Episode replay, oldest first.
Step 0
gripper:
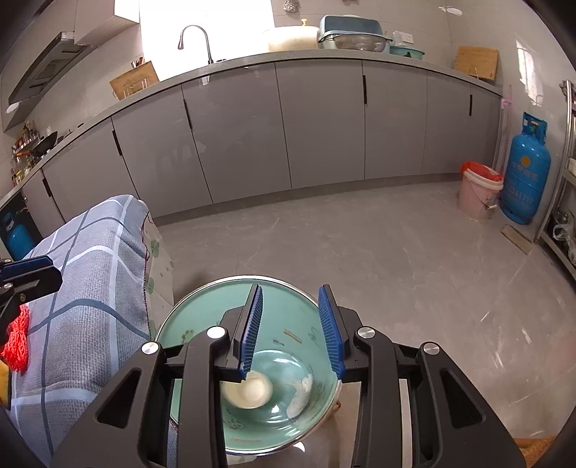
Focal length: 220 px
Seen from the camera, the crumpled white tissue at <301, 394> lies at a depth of 280 mm.
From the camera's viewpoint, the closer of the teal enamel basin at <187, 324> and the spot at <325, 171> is the teal enamel basin at <187, 324>.
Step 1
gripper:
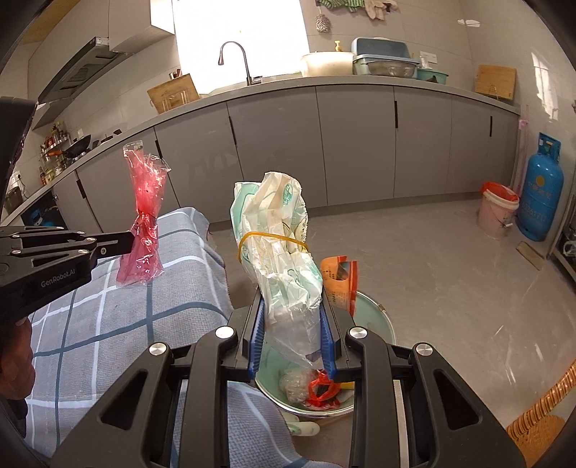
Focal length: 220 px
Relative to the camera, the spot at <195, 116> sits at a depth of 912 mm.
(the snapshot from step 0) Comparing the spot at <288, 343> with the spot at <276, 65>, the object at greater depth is the spot at <276, 65>.
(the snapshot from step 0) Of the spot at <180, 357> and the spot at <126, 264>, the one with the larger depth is the spot at <126, 264>.
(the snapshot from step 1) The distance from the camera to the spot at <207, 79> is 1219 mm.
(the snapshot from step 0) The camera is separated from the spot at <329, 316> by 92 mm.
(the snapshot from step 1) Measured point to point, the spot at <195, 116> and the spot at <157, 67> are 908 mm apart.
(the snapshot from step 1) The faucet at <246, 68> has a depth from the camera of 1094 mm.
